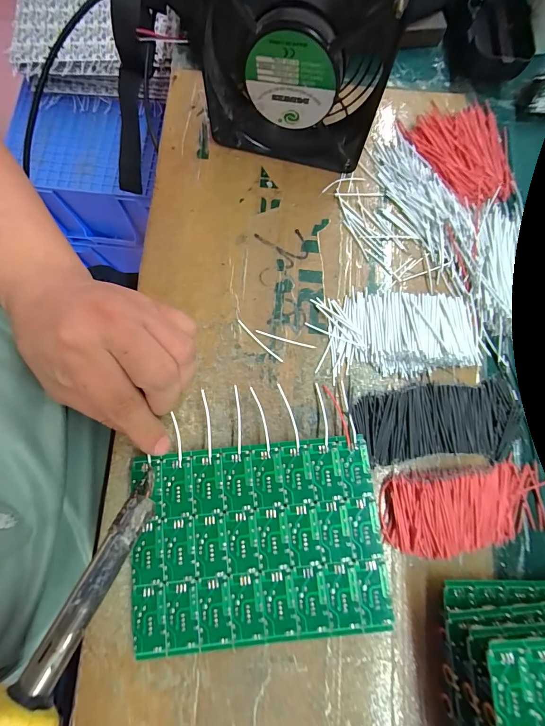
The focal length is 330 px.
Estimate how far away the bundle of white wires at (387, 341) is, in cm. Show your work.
Endpoints: (328, 340), (479, 333)
True span ≈ 11.0 cm
Span in the image = sqrt((479 - 328)^2 + (340 - 333)^2) = 151 px
Distance from the camera = focal length * true span / span in the image = 330 * 11.0 / 151 = 24.0 cm
